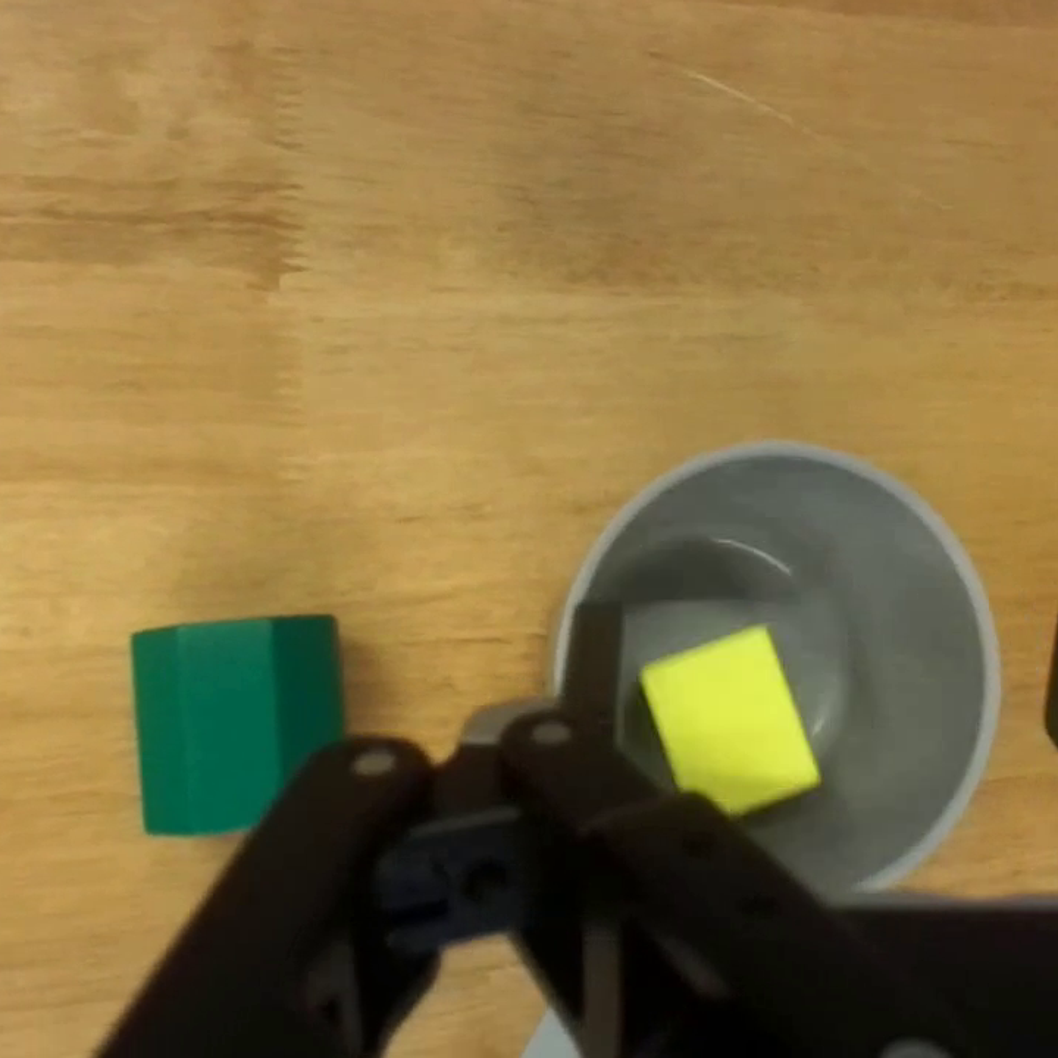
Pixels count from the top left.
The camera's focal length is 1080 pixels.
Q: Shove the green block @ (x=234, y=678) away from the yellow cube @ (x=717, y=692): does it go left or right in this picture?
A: left
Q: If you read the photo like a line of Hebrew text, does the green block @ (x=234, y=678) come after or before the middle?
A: after
